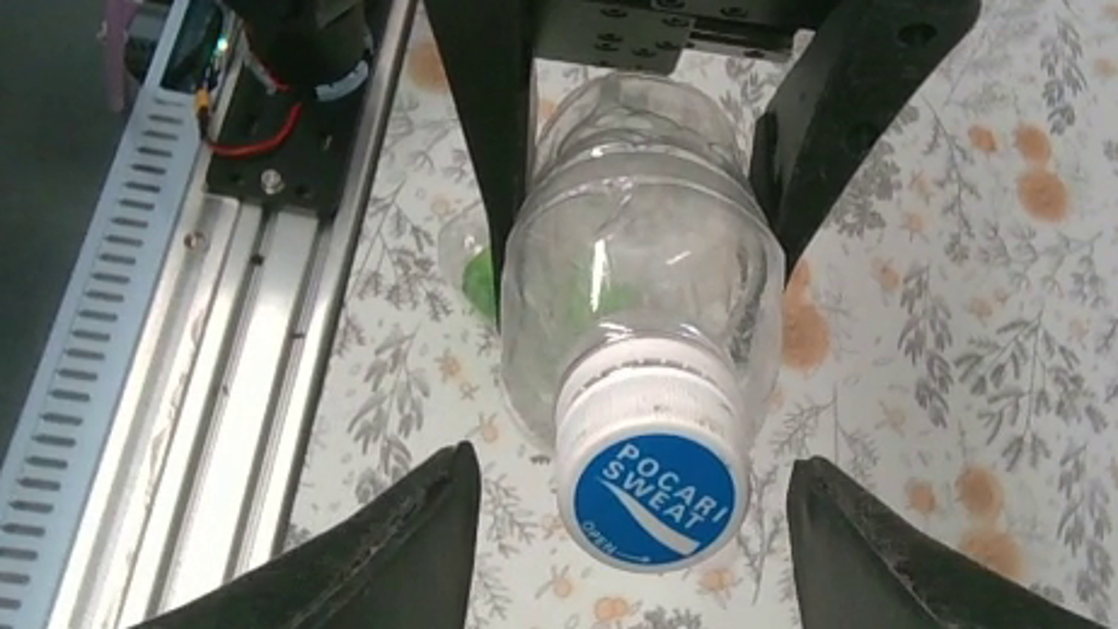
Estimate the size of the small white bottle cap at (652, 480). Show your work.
Real size ≈ 3.7 cm
Edge pixels: (652, 337), (652, 572)
Size in the image = 572 - 337 = 235 px
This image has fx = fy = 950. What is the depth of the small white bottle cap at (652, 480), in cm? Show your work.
Depth = focal length × real size / size in the image = 950 × 3.7 / 235 = 15.0 cm
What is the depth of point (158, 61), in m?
0.541
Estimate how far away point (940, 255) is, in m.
0.609
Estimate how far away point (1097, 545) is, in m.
0.559
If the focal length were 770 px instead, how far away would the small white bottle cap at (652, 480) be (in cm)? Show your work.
Depth = focal length × real size / size in the image = 770 × 3.7 / 235 = 12.1 cm
